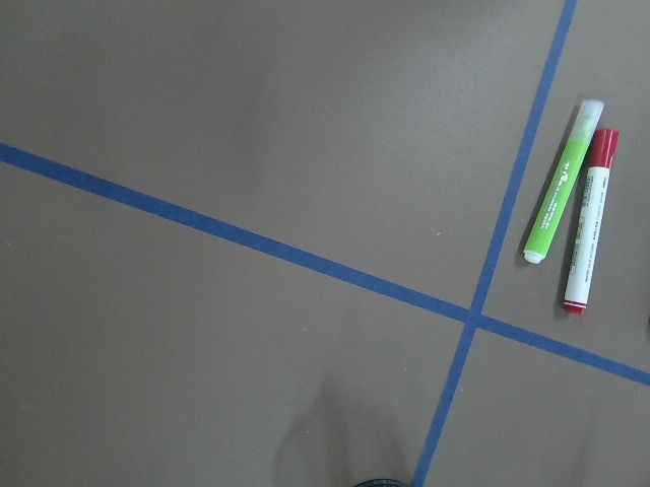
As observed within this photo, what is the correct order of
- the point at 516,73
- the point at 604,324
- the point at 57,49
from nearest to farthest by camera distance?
the point at 57,49 < the point at 516,73 < the point at 604,324

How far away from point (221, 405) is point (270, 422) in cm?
3.4

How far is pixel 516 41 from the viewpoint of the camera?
1.149ft

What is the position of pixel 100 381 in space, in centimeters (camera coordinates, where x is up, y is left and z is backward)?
(-8.3, 13.6, -28.5)

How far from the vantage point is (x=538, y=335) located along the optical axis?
1.180ft

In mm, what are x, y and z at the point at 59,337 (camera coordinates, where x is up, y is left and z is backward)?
(-55, 158, -279)

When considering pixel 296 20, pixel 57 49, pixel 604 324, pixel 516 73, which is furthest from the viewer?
pixel 604 324

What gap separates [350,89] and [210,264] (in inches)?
5.88

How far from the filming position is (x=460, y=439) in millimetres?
345

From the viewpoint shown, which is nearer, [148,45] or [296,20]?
[148,45]

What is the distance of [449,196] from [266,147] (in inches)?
5.29

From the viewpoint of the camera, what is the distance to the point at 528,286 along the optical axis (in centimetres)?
35.7

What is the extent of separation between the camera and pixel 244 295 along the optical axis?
0.999 feet

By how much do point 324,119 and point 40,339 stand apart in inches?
8.72

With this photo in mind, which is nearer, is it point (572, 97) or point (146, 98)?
point (146, 98)

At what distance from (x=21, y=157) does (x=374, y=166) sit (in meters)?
0.216

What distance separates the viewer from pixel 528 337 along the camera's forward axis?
358 millimetres

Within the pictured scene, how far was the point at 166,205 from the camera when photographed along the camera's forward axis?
292 millimetres

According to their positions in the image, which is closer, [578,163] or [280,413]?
[280,413]

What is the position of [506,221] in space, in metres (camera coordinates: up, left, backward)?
(0.018, -0.135, -0.351)

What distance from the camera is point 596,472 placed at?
1.230 feet

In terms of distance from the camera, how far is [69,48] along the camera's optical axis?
277 millimetres

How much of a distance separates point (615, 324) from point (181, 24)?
0.389 metres
